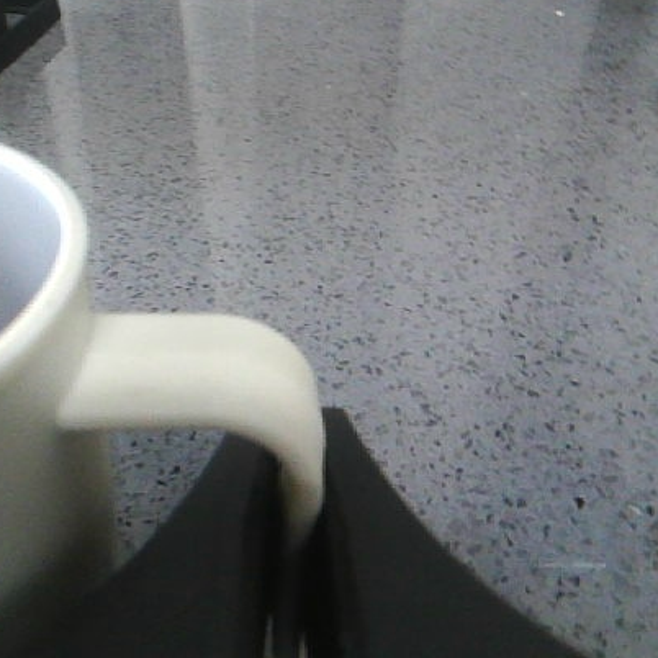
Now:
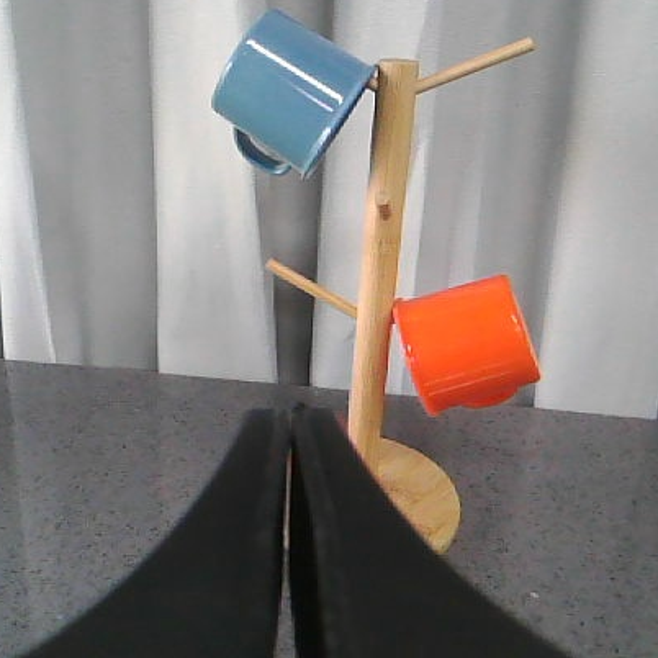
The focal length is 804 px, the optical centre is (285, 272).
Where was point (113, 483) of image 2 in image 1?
[404, 107]
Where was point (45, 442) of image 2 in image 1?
[274, 61]
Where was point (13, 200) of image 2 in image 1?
out of view
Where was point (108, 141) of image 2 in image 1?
out of view
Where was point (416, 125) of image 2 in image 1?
out of view
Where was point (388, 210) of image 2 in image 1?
out of view
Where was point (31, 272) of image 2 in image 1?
out of view
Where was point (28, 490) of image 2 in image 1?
[270, 116]
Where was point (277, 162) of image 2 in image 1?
out of view
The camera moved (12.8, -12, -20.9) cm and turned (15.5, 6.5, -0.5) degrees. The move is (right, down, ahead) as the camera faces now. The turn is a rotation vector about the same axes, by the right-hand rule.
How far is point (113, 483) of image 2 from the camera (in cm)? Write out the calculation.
In image 1: (404, 107)
Lens distortion: small
Without the rotation = (404, 107) rotated by (-15.5, -6.5, 0.5) degrees = (311, 328)
Disparity in x = 311 - 113 = 198 px
Pixels from centre = 311 - 285 = 26 px
Depth = (focal length * move right - pixels from centre * move ahead) / disparity = (804 * 12.8 - 26 * (-20.9)) / 198 = (10291.2 - (-543.4)) / 198 = 10834.6 / 198 = 54.7 cm
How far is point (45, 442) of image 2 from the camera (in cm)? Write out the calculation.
In image 1: (274, 61)
Lens distortion: small
Without the rotation = (274, 61) rotated by (-15.5, -6.5, 0.5) degrees = (184, 282)
Disparity in y = 282 - 442 = -160 px
Pixels from centre = 282 - 272 = 10 px
Depth = (focal length * move down - pixels from centre * move ahead) / disparity = (804 * (-12) - 10 * (-20.9)) / (-160) = (-9648 - (-209)) / (-160) = -9439 / (-160) = 59.0 cm
